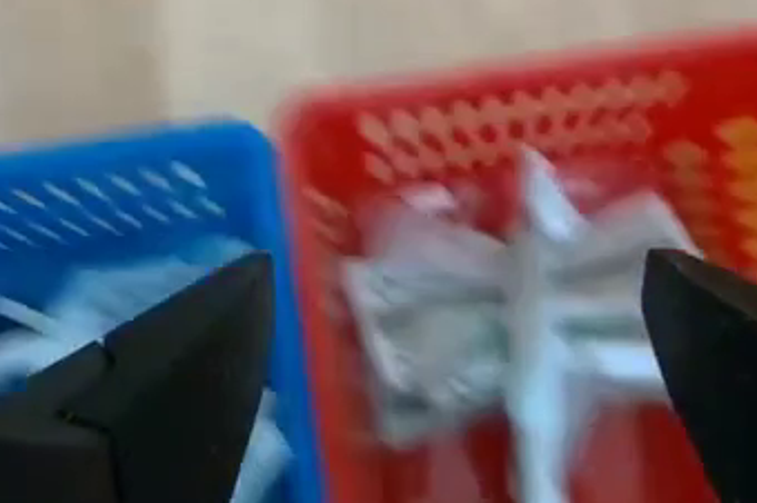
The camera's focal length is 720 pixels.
Compared with the jaws, the red bin at (562,119) is off to the right.
In camera coordinates, the red bin at (562,119) has a depth of 176 millimetres.
